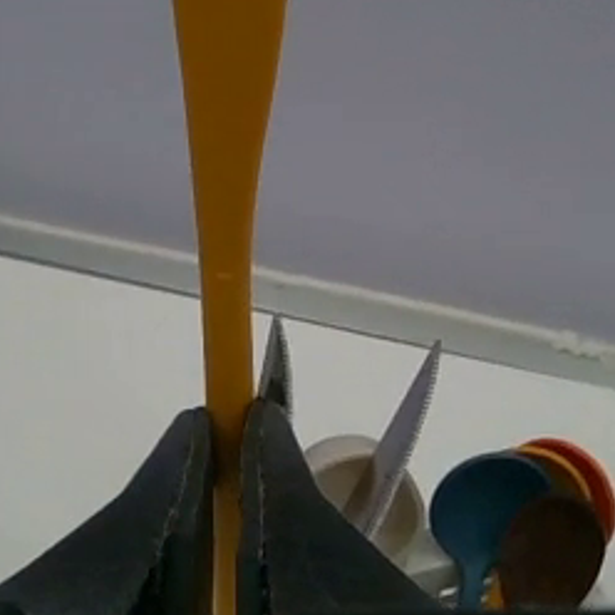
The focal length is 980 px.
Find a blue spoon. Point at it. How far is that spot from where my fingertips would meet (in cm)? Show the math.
Where the fingertips would meet: pixel (233, 434), depth ≈ 14.9 cm
Blue spoon: pixel (487, 504), depth ≈ 31.1 cm
Ahead = object depth - fingertip depth = 31.1 - 14.9 = 16.2 cm
Right of the fingertips ≈ 7.5 cm
Down from the fingertips ≈ 4.4 cm
Total distance = √(ahead² + right² + down²) = √(16.2² + 7.5² + 4.4²) = 18.4 cm
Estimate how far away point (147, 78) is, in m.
0.563
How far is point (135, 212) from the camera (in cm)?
64.0
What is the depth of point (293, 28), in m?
0.512
